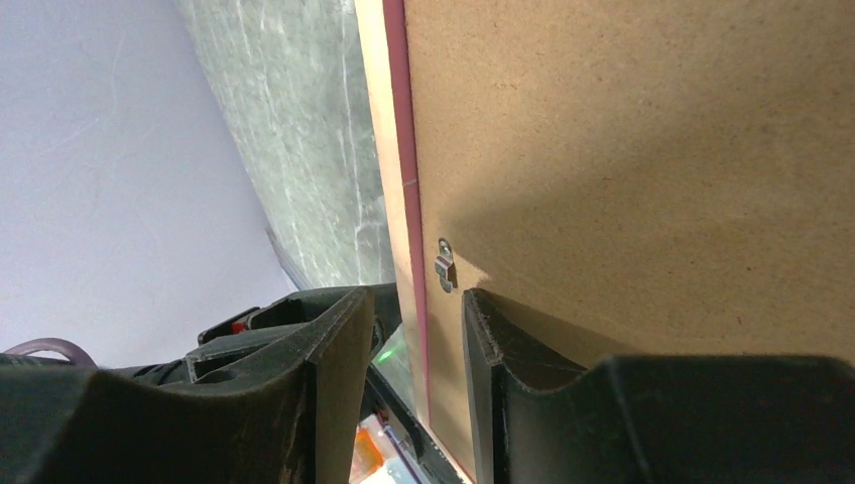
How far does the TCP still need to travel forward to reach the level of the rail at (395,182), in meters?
0.031
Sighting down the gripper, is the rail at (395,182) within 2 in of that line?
yes
